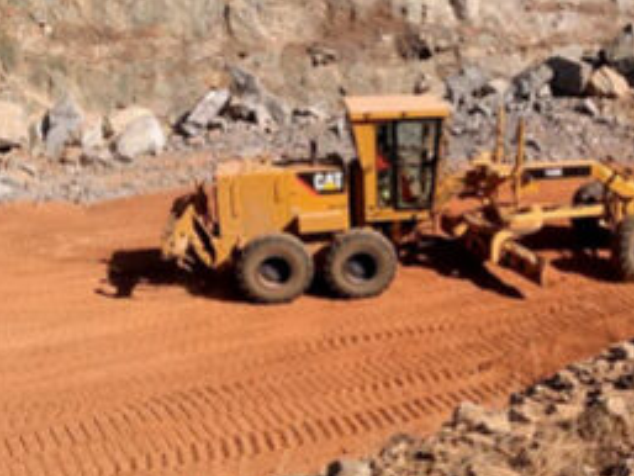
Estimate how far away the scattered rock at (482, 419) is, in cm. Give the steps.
Edge pixels: (455, 411), (511, 425)
Actual size: about 40.6 cm
Apparent size = sqrt((511 - 455)^2 + (425 - 411)^2) = 58 px
Focal length: about 950 px
Distance = focal length * actual size / apparent size = 950 * 40.6 / 58 = 665.0 cm
